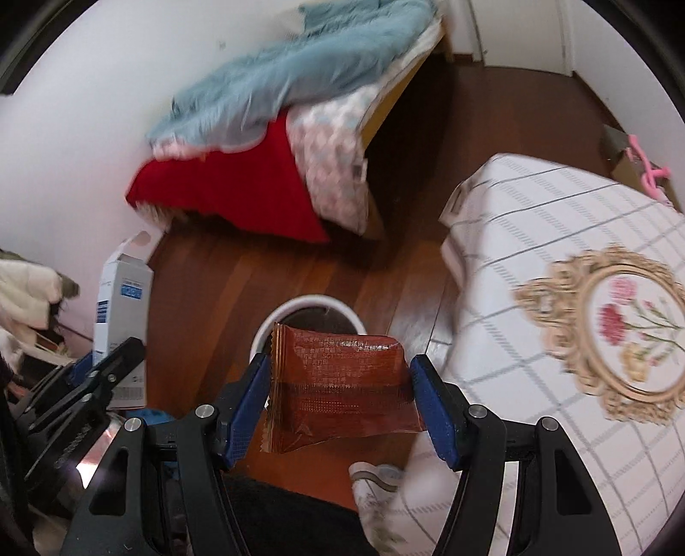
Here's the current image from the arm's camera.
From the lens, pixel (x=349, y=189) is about 59.3 cm away.
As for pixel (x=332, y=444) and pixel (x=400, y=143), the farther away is pixel (x=400, y=143).
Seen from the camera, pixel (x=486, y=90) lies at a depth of 112.1 cm.
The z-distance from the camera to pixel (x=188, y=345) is 101.7 cm.
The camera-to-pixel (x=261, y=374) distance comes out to 10.0 cm.
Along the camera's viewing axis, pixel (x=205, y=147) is 63.0 cm out.
